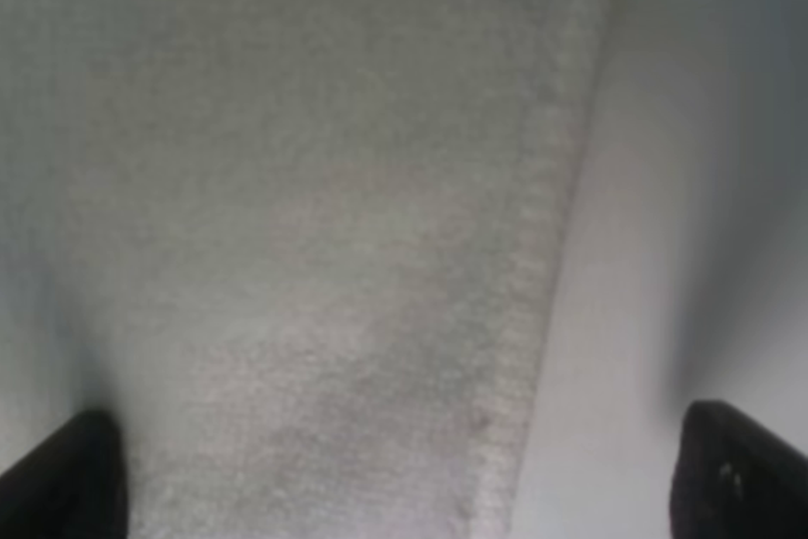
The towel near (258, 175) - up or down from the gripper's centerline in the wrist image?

up

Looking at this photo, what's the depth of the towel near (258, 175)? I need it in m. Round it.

0.11 m

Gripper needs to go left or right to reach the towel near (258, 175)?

left

